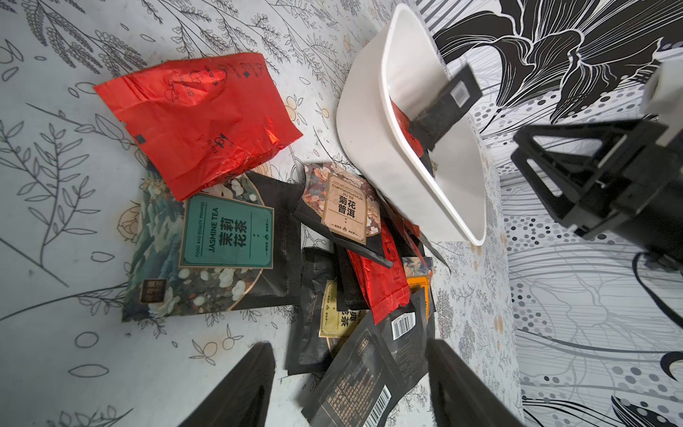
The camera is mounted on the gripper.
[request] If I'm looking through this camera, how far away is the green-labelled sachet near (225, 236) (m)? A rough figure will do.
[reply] 0.13 metres
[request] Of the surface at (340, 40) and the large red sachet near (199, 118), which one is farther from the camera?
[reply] the surface at (340, 40)
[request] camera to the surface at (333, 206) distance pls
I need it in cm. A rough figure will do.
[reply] 18 centimetres
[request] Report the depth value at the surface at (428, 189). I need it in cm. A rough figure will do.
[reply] 22 centimetres
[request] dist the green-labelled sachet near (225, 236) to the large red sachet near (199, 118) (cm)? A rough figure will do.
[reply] 6 centimetres
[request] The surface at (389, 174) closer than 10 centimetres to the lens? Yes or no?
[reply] no
